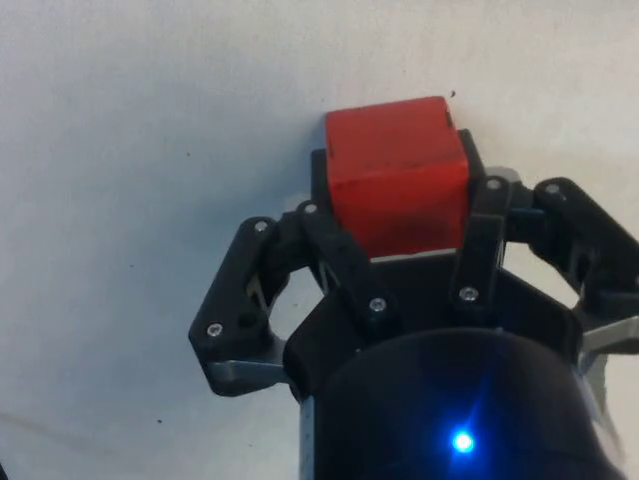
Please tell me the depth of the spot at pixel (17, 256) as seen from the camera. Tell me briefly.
Along the camera's viewing axis, the spot at pixel (17, 256) is 31.3 centimetres out.
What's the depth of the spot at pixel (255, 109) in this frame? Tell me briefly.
From where the picture was taken, the spot at pixel (255, 109) is about 25.5 centimetres away.
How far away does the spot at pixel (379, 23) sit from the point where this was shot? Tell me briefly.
Along the camera's viewing axis, the spot at pixel (379, 23) is 23.0 centimetres out.
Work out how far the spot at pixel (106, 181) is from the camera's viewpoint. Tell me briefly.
The camera sees the spot at pixel (106, 181) at a depth of 28.0 centimetres.
